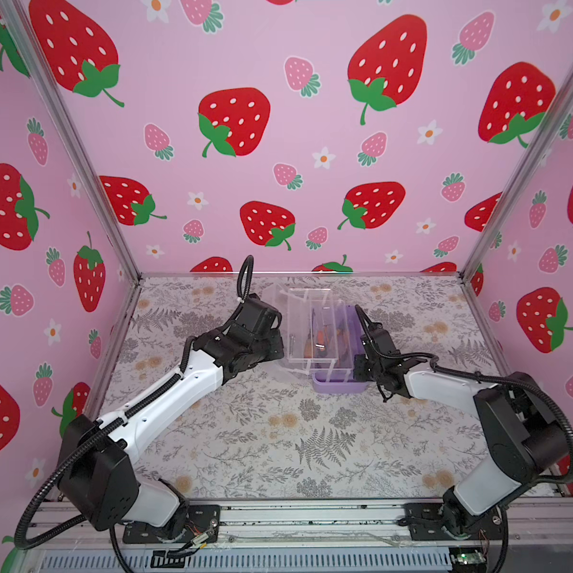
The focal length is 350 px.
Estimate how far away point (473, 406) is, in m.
0.503
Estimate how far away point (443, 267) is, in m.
1.269
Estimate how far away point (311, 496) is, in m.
0.795
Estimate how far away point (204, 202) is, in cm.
106.6
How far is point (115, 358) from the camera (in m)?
1.039
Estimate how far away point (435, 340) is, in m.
1.071
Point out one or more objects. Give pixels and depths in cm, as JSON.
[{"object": "purple plastic tool box", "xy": [335, 324], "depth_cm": 91.2}, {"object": "large orange handled screwdriver", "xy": [321, 351], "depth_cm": 91.2}, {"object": "aluminium front rail frame", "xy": [302, 529], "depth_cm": 75.2}]
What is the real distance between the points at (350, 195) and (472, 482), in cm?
79.0
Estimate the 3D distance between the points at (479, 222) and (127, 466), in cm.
116.7
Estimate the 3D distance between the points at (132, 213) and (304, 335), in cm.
65.2
